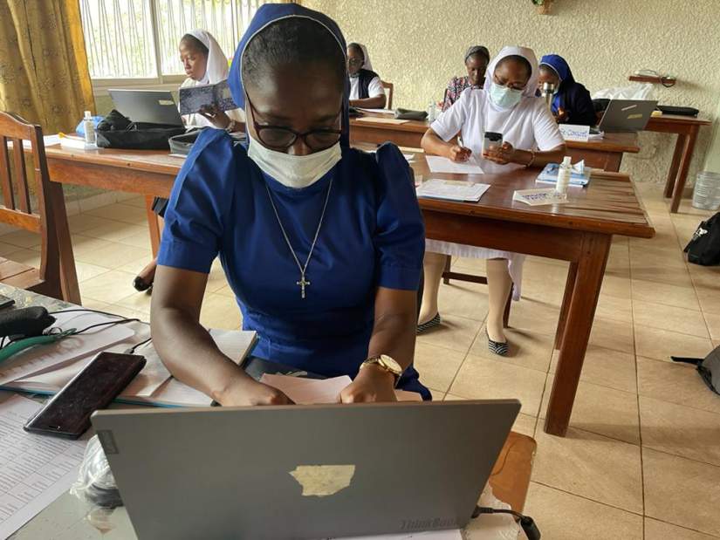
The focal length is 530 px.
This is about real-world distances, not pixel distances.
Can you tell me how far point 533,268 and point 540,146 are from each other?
116 centimetres

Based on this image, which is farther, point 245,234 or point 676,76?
point 676,76

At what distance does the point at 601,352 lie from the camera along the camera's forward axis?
8.04 feet

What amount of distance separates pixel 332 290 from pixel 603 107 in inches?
169

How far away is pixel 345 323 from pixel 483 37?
5.64 meters

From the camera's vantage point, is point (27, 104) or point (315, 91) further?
point (27, 104)

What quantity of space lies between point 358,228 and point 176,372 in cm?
42

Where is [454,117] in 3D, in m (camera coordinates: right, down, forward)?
(0.48, -0.78, 2.68)

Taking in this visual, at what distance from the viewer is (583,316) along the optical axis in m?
1.73

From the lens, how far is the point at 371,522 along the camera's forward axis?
1.89 feet

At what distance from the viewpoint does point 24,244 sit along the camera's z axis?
336 centimetres

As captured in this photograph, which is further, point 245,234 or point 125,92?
point 125,92

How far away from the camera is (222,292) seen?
9.32 feet

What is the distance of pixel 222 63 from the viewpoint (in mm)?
3076

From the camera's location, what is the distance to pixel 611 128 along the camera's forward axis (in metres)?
3.70

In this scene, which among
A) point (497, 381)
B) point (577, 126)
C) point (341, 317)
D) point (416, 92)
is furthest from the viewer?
point (416, 92)

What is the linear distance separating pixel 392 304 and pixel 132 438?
0.63m

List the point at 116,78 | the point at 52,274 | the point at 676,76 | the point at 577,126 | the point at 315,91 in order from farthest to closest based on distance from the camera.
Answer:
1. the point at 676,76
2. the point at 116,78
3. the point at 577,126
4. the point at 52,274
5. the point at 315,91

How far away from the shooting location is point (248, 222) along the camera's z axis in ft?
3.28

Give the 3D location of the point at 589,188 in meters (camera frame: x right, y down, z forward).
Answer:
(0.88, -0.31, 2.02)

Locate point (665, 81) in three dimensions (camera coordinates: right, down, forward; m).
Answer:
(3.09, -1.91, 5.33)

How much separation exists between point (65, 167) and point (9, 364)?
1.78 metres

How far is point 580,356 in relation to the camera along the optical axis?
1782 mm
